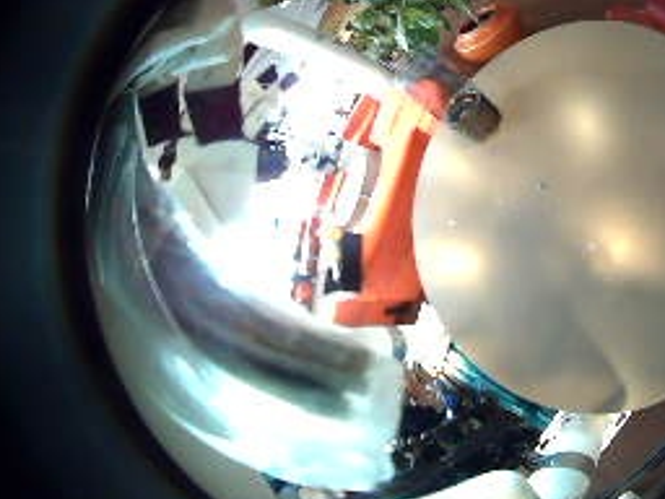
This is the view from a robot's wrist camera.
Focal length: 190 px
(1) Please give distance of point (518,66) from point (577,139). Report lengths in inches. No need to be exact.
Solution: About 13in, straight-line.
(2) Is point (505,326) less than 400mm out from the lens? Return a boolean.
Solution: True
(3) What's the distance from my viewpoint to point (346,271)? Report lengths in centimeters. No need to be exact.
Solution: Point (346,271) sits about 115cm away.
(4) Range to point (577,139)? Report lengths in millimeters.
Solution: Somewhere near 102mm.
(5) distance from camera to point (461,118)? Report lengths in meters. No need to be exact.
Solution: Around 0.29m.
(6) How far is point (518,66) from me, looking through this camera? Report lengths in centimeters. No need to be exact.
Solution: About 20cm.
